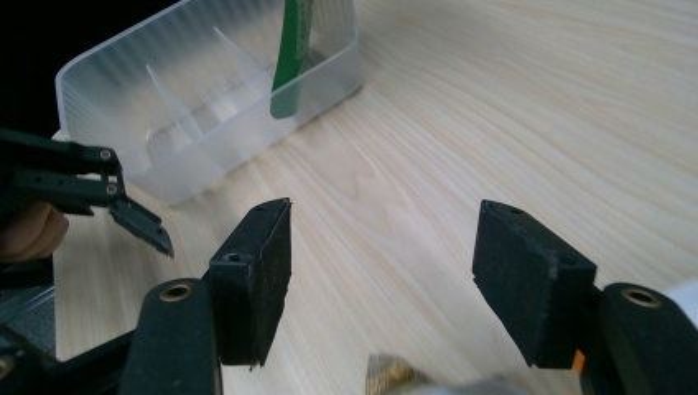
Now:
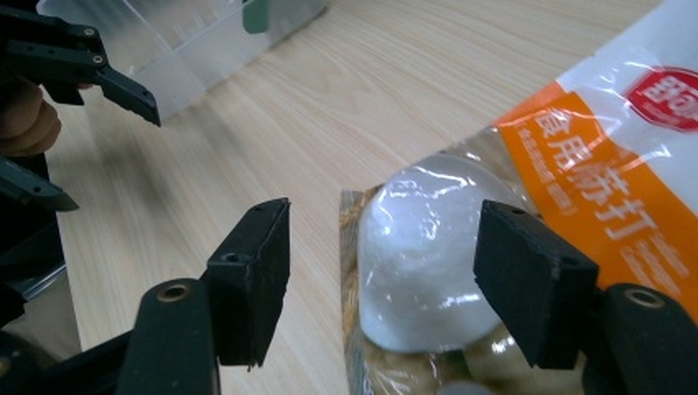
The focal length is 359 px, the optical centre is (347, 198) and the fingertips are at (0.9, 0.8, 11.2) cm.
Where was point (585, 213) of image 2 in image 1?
out of view
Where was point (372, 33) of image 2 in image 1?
[411, 129]
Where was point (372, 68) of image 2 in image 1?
[409, 176]
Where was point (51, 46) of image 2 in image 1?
[62, 175]
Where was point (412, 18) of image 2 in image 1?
[454, 116]
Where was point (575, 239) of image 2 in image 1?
out of view
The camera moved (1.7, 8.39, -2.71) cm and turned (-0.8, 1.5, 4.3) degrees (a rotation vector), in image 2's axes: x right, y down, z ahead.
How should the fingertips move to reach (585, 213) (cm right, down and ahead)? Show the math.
Match in image 1: out of view, so can't triangulate
Depth by eye ≈ 12.3 cm
Right of the camera = (x − centre x) × depth / focal length = (585 − 347) × 12.3 / 359 = 8.2 cm
Down from the camera = (y − centre y) × depth / focal length = (213 − 198) × 12.3 / 359 = 0.5 cm
Offset = (right, down, depth) − fingertips = (8.2, 0.5, 12.3) − (0.9, 0.8, 11.2) = (7.3, -0.3, 1.1) cm
Is that point where the fingertips would close? no
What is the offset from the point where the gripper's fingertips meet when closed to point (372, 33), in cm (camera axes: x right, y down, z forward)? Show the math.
Match in image 1: (411, 129)
Lens distortion: small
Without the rotation = (411, 129) rotated by (0.8, -1.5, -4.3) degrees = (396, 120)
Disparity in y = 120 − 33 = 87 px
Pixels from centre = 120 − 198 = -78 px
Depth = (focal length × move down − pixels from centre × move ahead) / disparity = (359 × 8.39 − (-78) × (-2.71)) / 87 = (3012.01 − 211.38) / 87 = 2800.63 / 87 = 32.2 cm
Right of the camera = (x − centre x) × depth / focal length = (372 − 347) × 32.2 / 359 = 2.2 cm
Down from the camera = (y − centre y) × depth / focal length = (33 − 198) × 32.2 / 359 = -14.8 cm
Offset = (right, down, depth) − fingertips = (2.2, -14.8, 32.2) − (0.9, 0.8, 11.2) = (1.3, -15.6, 21.0) cm
Is that point where the fingertips would close? no
